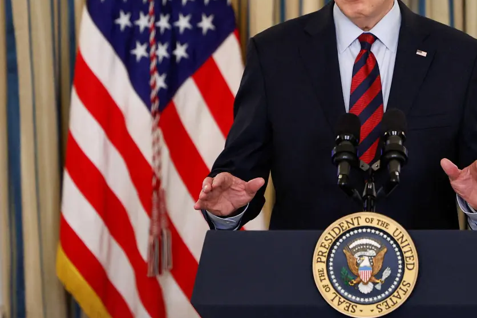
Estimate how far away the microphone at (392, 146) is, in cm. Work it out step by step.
Opposite edges: (390, 108), (390, 191)
Physical span parallel to the image plane: about 15.0 cm
Span in the image = 191 - 108 = 83 px
Focal length: about 3620 px
Distance from the camera = focal length * physical span / span in the image = 3620 * 15.0 / 83 = 654.2 cm
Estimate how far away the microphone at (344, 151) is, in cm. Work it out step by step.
Opposite edges: (346, 112), (346, 194)
Physical span parallel to the image plane: about 14.7 cm
Span in the image = 194 - 112 = 82 px
Distance from the camera = focal length * physical span / span in the image = 3620 * 14.7 / 82 = 649.0 cm
